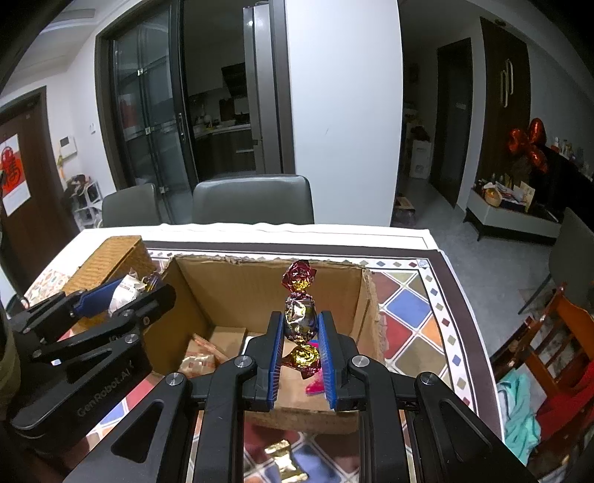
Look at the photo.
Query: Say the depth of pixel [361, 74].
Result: 86.7 centimetres
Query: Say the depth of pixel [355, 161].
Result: 118.3 centimetres
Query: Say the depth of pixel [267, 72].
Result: 101.4 centimetres
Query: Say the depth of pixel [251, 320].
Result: 31.5 centimetres
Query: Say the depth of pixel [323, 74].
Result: 89.7 centimetres
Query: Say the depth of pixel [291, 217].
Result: 62.2 centimetres
